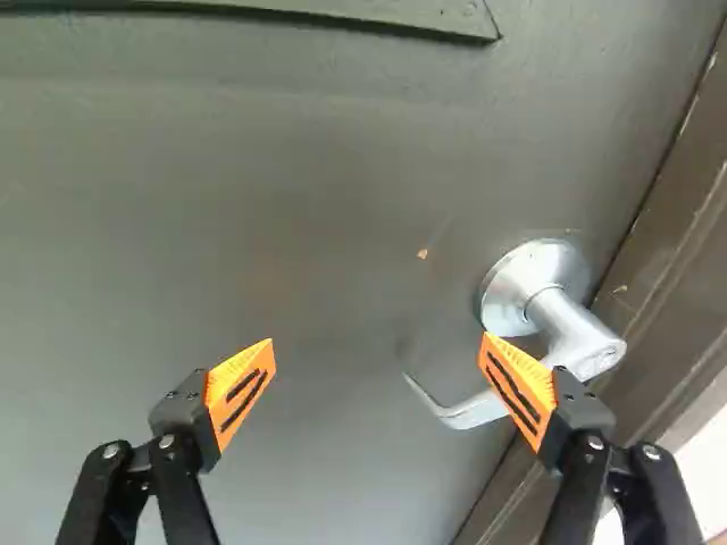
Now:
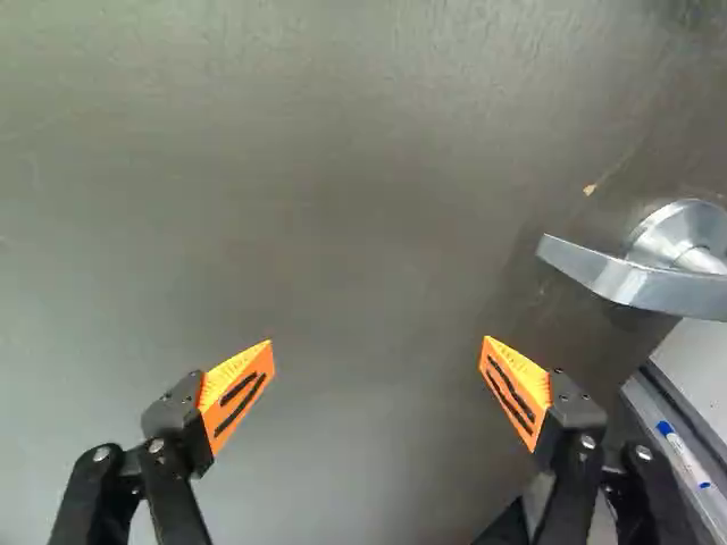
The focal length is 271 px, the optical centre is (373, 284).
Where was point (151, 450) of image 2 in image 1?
on the gripper
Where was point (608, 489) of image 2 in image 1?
on the gripper
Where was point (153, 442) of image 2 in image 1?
on the gripper
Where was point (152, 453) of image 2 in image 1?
on the gripper
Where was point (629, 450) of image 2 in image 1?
on the gripper
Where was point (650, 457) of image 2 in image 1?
on the gripper
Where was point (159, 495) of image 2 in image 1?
on the gripper
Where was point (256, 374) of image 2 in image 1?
on the gripper
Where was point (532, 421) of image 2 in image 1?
on the gripper
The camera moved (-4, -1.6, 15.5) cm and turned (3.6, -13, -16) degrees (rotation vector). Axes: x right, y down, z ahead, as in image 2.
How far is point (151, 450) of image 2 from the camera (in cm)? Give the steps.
Match in image 1: it moves with the camera, so can't triangulate
Depth by eye ~ 9.9 cm
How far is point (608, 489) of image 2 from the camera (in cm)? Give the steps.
Match in image 1: it moves with the camera, so can't triangulate
Depth by eye ~ 10.3 cm
